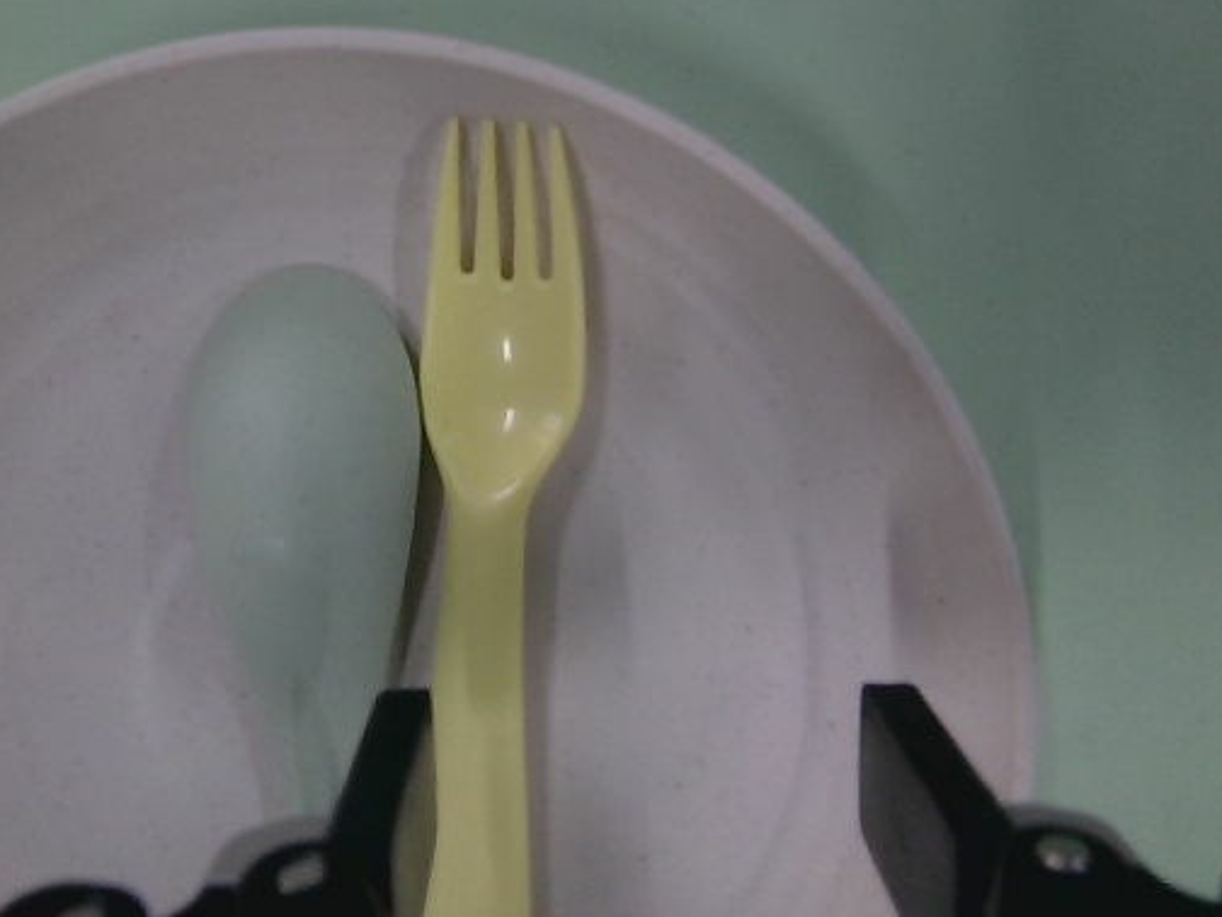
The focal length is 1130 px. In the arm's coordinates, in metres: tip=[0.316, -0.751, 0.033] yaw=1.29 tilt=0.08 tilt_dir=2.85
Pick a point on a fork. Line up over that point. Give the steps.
Fork: pixel (503, 345)
Going straight down, the gripper lands at: (634, 684)
Error right in the picture ≈ -0.020 m
Error up in the picture ≈ 0.057 m
Picture right, in the arm's axes = (cos(yaw), sin(yaw)) = (cos(1.29), sin(1.29)) = (0.277, 0.961)
Picture up, in the arm's axes = (-sin(yaw), cos(yaw)) = (-0.961, 0.277)
Move = error right · picture right + error up · picture up = -0.020 · (0.277, 0.961) + 0.057 · (-0.961, 0.277) = (-0.060, -0.003) m
Target = tip + move = (0.316, -0.751) + (-0.060, -0.003) = (0.256, -0.754) m
Distance to move = √((-0.060)² + (-0.003)²) = 0.060 m
Lined up to begin with (within 0.02 m)? 0.060 ≥ 0.02, so no
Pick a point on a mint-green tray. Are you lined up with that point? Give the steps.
Mint-green tray: pixel (1000, 6)
Going straight down, the gripper lands at: (634, 684)
Error right in the picture ≈ 0.059 m
Error up in the picture ≈ 0.109 m
Picture right, in the arm's axes = (cos(yaw), sin(yaw)) = (cos(1.29), sin(1.29)) = (0.277, 0.961)
Picture up, in the arm's axes = (-sin(yaw), cos(yaw)) = (-0.961, 0.277)
Move = error right · picture right + error up · picture up = 0.059 · (0.277, 0.961) + 0.109 · (-0.961, 0.277) = (-0.088, 0.087) m
Target = tip + move = (0.316, -0.751) + (-0.088, 0.087) = (0.228, -0.664) m
Distance to move = √((-0.088)² + 0.087²) = 0.124 m
Lined up (within 0.02 m)? 0.124 ≥ 0.02, so no
